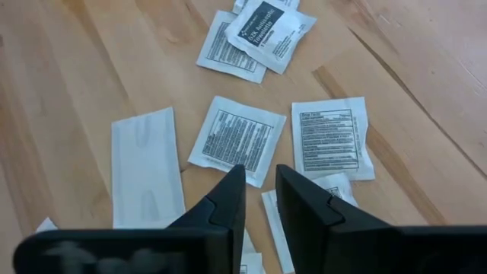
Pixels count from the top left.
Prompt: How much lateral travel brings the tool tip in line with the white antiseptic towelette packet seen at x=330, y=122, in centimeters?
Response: right: 5

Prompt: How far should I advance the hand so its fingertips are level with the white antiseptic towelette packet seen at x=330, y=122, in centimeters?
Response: 7

